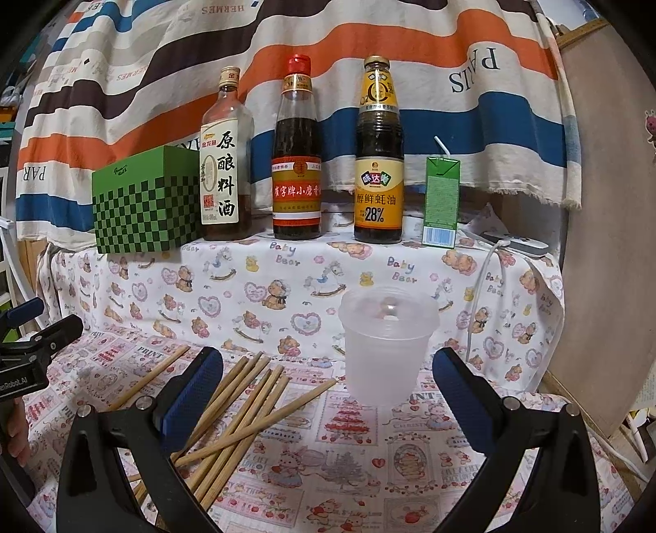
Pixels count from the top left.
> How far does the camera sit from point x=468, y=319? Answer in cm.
It's 28.5 cm away.
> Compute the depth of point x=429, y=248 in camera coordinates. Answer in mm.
Close to 271 mm.
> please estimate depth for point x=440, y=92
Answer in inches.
Its depth is about 10.2 in.
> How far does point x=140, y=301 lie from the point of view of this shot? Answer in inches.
Maybe 12.4 in.
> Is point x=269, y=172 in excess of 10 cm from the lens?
yes
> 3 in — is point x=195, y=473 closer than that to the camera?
no
